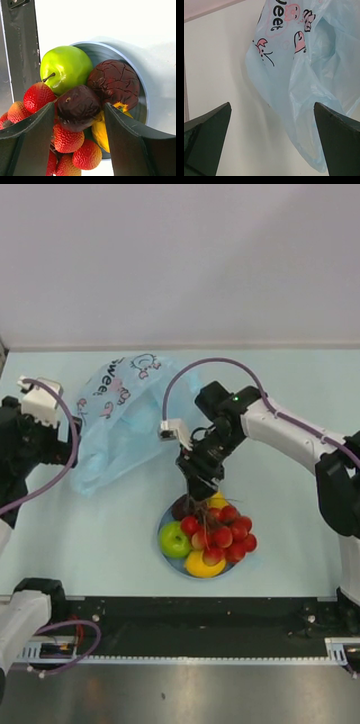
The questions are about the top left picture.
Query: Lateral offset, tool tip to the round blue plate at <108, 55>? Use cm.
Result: right by 4.3
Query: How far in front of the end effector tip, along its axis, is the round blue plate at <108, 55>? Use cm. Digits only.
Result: 9.1
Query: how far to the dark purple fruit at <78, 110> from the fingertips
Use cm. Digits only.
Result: 0.6
